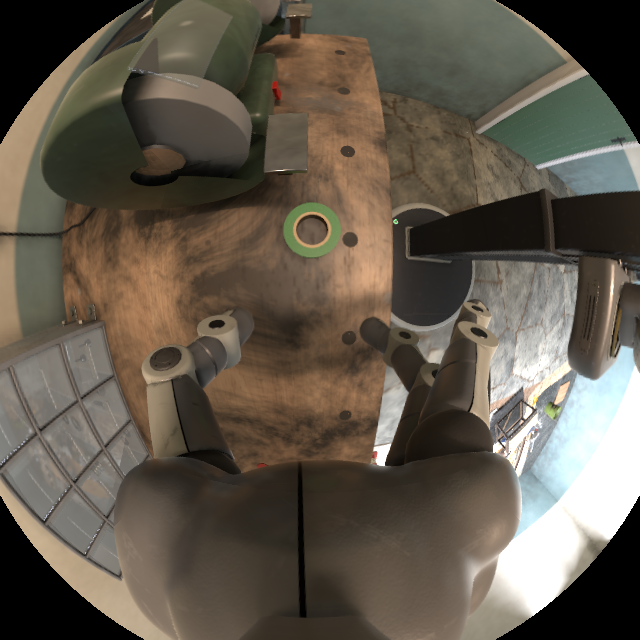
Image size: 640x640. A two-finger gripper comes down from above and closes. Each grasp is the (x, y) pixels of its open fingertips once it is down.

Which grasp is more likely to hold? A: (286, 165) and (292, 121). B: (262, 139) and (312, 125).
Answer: B

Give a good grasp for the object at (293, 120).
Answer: [[258, 159], [319, 156]]

